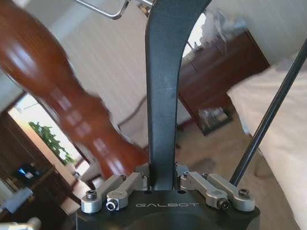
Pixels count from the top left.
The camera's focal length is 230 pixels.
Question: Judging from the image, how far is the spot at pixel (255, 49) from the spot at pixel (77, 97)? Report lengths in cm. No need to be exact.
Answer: 290 cm.

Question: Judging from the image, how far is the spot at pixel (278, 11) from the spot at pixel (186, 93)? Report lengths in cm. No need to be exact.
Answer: 160 cm.

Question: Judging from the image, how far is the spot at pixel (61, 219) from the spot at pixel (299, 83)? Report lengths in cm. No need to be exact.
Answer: 322 cm.

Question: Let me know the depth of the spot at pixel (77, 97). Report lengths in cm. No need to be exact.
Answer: 30 cm.

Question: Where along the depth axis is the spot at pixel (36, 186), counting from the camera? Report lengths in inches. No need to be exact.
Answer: 104 in.

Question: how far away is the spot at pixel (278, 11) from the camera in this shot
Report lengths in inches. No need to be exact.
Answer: 119 in.

